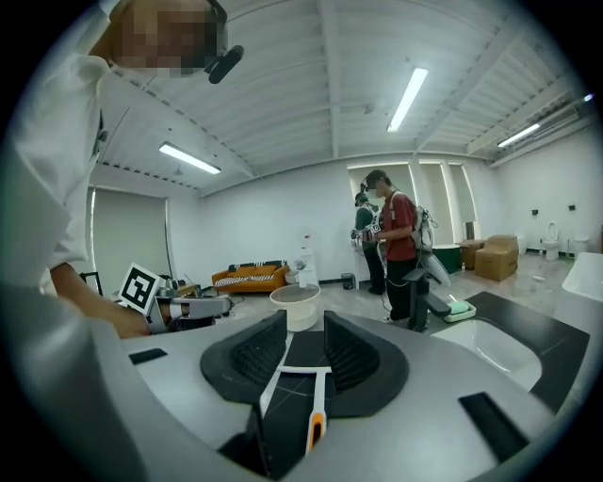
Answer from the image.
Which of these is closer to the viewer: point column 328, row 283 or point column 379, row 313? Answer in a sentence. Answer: It looks like point column 379, row 313 is nearer.
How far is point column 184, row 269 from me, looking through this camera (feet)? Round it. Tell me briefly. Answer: 9 ft or so.
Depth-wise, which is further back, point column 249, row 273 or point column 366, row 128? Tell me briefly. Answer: Farther: point column 249, row 273
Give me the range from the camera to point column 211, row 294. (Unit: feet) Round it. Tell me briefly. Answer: Close to 10 ft.
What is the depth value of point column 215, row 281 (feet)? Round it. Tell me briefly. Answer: Somewhere near 9 ft.
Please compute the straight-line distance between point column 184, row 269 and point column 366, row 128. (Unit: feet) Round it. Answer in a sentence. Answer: My estimate is 16 ft.
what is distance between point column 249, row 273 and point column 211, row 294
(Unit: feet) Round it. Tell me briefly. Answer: Roughly 4 ft.
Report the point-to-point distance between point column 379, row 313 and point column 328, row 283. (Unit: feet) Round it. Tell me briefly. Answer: Roughly 5 ft in a straight line.
